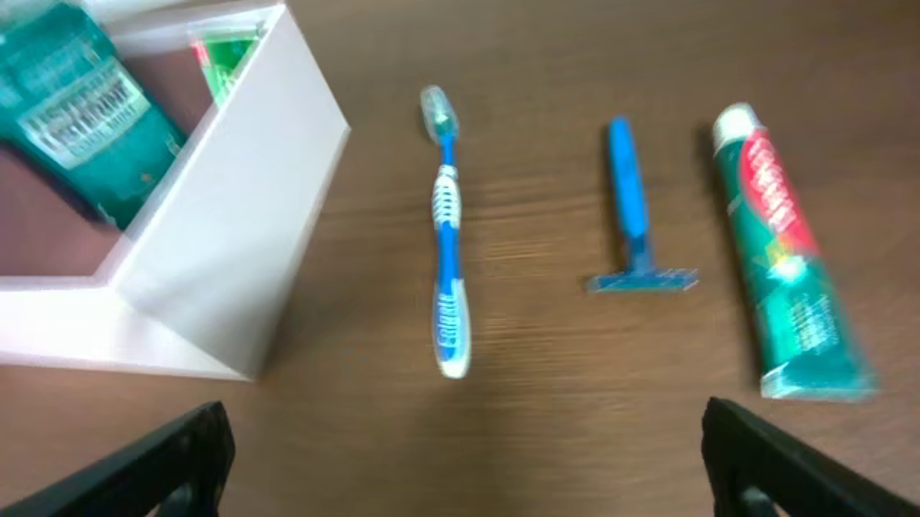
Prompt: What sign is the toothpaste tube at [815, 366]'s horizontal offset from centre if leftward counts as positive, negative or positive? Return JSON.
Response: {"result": "negative"}

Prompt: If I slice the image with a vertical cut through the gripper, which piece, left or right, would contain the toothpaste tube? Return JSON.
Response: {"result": "right"}

